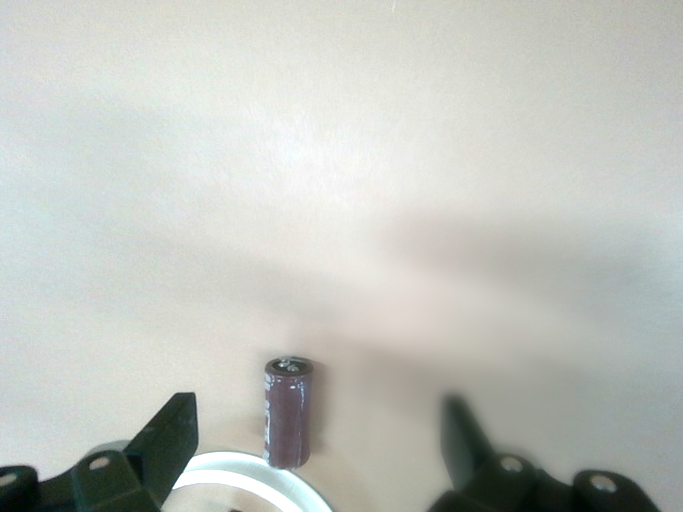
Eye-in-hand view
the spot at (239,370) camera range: 28 centimeters
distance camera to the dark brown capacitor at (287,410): 24 centimeters
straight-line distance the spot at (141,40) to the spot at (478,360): 29 centimeters
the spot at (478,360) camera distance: 24 centimeters
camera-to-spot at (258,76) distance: 25 centimeters
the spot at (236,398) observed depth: 28 centimeters
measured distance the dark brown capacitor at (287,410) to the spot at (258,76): 20 centimeters
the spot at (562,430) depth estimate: 24 centimeters
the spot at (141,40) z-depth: 27 centimeters
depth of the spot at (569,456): 24 centimeters
